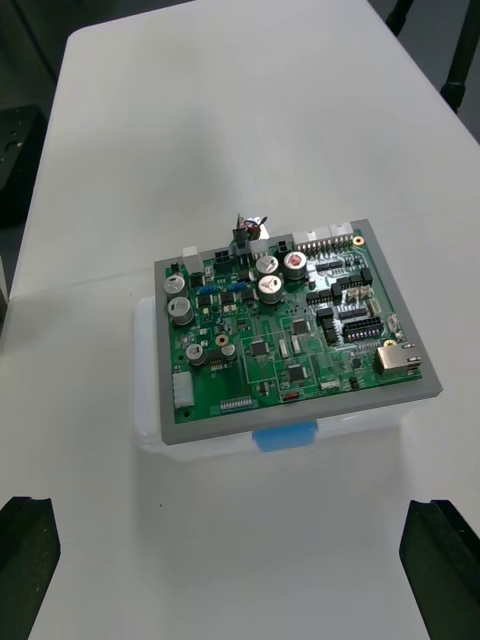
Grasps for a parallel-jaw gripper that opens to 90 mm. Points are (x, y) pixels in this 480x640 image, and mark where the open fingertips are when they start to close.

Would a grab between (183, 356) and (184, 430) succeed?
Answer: No

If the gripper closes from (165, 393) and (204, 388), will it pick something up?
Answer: Yes

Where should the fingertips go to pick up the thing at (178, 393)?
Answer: [[161, 395], [208, 387]]

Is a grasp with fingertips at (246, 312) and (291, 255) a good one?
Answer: No

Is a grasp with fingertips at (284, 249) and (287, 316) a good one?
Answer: No

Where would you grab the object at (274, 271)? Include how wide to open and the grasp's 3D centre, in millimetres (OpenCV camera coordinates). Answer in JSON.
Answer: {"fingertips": [[262, 252], [277, 317]], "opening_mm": 65, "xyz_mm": [28, -30, 314]}

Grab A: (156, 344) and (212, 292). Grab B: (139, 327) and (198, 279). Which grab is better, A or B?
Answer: A

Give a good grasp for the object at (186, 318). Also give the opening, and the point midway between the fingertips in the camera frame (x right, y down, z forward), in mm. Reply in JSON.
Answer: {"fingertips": [[144, 323], [221, 306]], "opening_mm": 63, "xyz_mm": [-41, -5, 311]}

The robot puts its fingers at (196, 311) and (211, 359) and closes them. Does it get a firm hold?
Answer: No

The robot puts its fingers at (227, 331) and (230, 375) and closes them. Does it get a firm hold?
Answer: Yes

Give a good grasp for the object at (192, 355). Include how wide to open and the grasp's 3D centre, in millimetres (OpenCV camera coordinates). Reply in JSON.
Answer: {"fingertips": [[201, 338], [206, 376]], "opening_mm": 32, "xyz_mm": [-23, 26, 291]}

